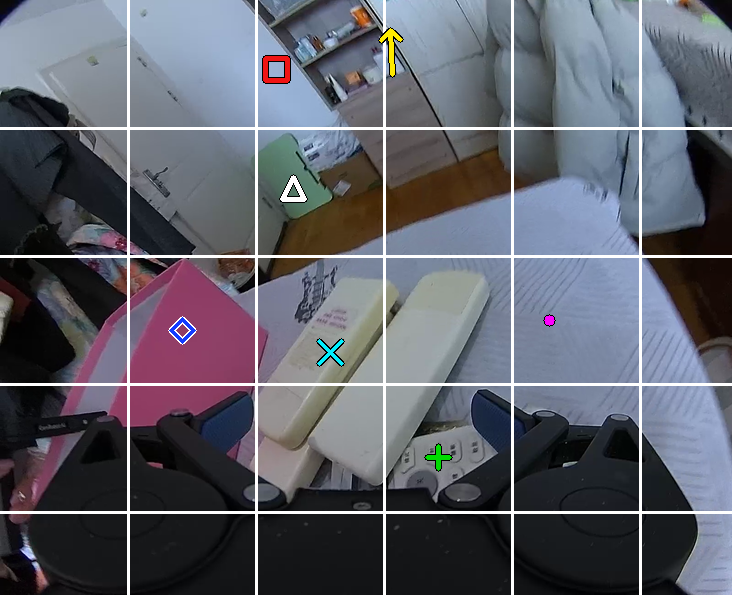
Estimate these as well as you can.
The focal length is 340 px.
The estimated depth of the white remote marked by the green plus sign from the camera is 0.5 feet.
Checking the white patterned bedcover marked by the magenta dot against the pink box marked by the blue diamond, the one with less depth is the white patterned bedcover.
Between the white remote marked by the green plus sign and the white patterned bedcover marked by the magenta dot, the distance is 0.3 feet.
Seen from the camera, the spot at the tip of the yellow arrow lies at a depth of 4.0 feet.
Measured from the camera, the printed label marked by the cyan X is 0.7 feet away.
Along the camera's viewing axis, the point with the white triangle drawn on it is 7.7 feet out.
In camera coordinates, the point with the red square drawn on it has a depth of 5.4 feet.
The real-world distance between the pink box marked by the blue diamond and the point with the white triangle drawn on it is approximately 7.8 feet.
